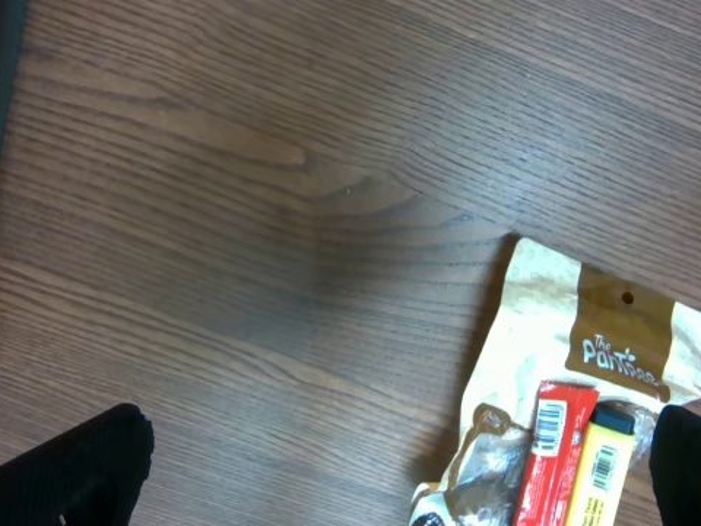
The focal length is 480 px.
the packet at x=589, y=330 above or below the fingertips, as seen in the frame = above
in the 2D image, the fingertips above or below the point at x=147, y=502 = above
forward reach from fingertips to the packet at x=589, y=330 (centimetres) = 15.0
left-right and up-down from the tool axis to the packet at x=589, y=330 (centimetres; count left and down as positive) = -11.0, 7.7
